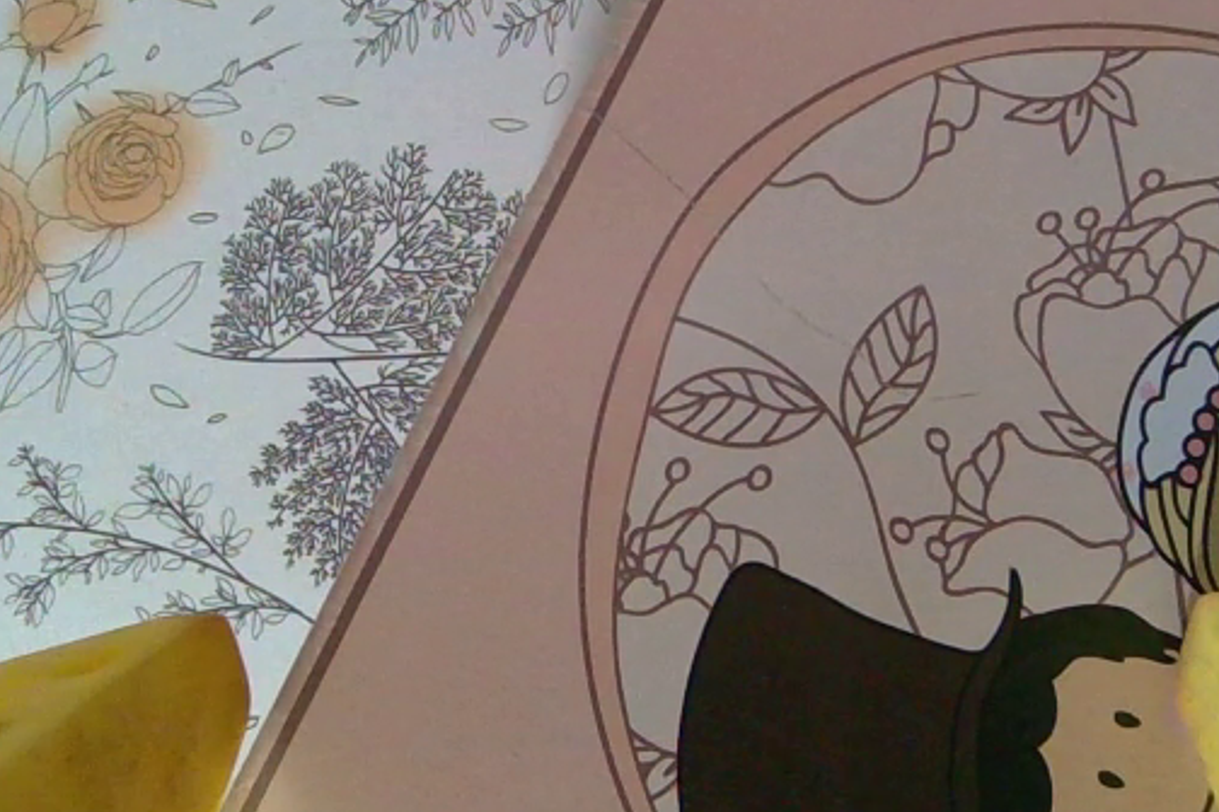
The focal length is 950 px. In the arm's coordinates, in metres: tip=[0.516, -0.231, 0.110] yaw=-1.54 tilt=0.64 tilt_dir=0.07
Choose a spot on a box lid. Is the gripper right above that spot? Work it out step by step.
Box lid: pixel (1000, 211)
Spot straight below the gripper: (711, 648)
Error right in the image ≈ 0.032 m
Error up in the image ≈ 0.045 m
Image right, in the arm's axes = (cos(yaw), sin(yaw)) = (cos(-1.54), sin(-1.54)) = (0.031, -1.000)
Image up, in the arm's axes = (-sin(yaw), cos(yaw)) = (1.000, 0.031)
Move = error right * image right + error up * image up = 0.032 * (0.031, -1.000) + 0.045 * (1.000, 0.031) = (0.046, -0.031) m
Goal = tip + move = (0.516, -0.231) + (0.046, -0.031) = (0.562, -0.262) m
Length of the move = sqrt(0.046^2 + (-0.031)^2) = 0.055 m
Lined up (within 0.02 m)? 0.055 >= 0.02, so no
